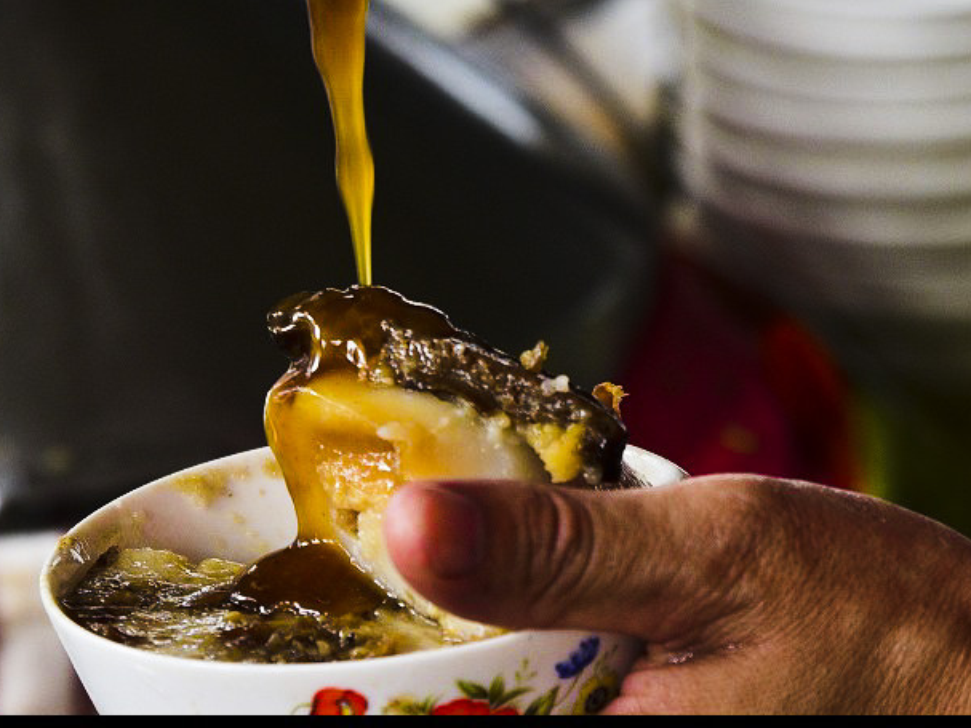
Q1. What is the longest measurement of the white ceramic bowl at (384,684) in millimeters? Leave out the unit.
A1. 106

